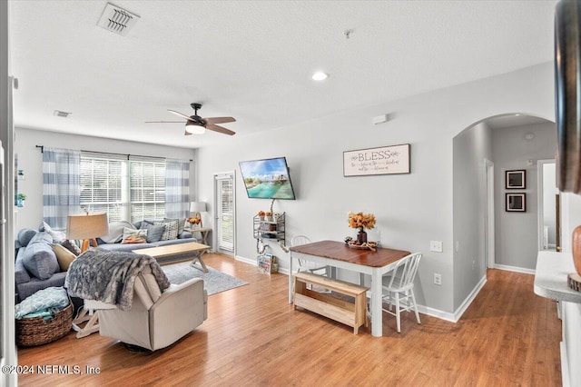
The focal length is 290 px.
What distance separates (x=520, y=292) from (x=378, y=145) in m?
2.90

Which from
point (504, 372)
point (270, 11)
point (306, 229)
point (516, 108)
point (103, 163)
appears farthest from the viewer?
point (103, 163)

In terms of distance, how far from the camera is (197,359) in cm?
254

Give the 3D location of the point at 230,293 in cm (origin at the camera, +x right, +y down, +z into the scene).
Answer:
(-88, 146, 418)

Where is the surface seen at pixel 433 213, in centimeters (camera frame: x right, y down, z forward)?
(165, 24, 332)

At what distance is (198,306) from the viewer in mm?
2980

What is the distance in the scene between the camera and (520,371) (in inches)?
91.9

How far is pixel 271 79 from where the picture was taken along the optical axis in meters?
2.98

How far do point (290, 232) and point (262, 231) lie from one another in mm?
509

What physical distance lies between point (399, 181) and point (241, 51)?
93.7 inches

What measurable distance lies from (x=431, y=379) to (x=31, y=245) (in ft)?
15.3

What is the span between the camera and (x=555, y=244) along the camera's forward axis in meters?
5.27

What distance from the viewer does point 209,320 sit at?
3.33 metres

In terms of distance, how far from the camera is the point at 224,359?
2549 millimetres

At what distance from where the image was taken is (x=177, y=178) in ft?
23.4

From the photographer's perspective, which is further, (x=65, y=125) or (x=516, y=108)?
(x=65, y=125)

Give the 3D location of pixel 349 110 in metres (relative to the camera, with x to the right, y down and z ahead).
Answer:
(0.84, -1.18, 4.07)

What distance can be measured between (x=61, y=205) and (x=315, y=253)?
504 centimetres

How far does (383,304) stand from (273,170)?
2.72m

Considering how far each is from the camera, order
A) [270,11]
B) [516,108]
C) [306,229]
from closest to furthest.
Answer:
[270,11], [516,108], [306,229]

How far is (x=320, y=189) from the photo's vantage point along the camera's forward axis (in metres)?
4.53

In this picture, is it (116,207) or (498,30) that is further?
(116,207)

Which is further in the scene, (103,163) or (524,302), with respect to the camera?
(103,163)
